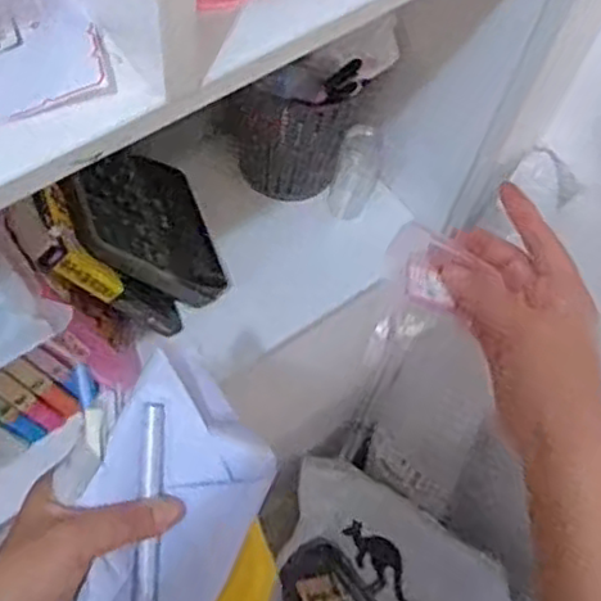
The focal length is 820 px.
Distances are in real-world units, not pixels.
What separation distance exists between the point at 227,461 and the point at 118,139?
184 mm

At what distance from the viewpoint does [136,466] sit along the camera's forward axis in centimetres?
45.3

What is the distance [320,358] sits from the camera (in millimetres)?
1213

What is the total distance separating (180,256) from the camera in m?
0.76

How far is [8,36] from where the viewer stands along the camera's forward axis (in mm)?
397

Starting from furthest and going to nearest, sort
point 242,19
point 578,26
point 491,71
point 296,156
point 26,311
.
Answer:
point 296,156 > point 491,71 > point 578,26 > point 26,311 > point 242,19

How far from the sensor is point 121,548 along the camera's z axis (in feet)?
1.44

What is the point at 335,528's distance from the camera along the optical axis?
47.20 inches

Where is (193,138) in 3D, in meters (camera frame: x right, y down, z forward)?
(-0.112, -0.170, 0.837)

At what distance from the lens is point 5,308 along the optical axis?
47.9 cm

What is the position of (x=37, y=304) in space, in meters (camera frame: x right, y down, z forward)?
(-0.158, 0.003, 0.485)

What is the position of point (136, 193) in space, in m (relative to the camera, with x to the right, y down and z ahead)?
(-0.152, -0.099, 0.742)

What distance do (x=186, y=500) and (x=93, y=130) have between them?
0.20 meters

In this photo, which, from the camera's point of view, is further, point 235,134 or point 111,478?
point 235,134

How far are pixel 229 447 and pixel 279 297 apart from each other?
39.0 centimetres

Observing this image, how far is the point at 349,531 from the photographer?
1.20m

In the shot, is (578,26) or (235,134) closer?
(578,26)

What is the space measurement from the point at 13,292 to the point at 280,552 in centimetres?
78.1

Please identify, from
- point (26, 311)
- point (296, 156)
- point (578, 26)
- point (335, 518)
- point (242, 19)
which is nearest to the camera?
point (242, 19)

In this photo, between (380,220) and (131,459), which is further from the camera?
(380,220)

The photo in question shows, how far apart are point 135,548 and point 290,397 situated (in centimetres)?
76.2

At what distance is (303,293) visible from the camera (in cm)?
84.3

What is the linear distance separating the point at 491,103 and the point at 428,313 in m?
0.31
